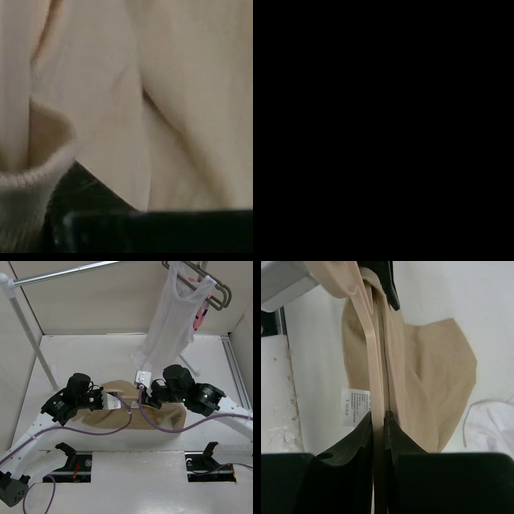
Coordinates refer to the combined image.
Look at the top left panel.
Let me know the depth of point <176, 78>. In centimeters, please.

roughly 29.3 cm

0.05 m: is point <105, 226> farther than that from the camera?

no

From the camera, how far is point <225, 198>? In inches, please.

roughly 12.0 in

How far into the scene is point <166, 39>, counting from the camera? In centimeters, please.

roughly 29.1 cm

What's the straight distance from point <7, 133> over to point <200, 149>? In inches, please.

roughly 9.1 in

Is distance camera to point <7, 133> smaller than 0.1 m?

yes

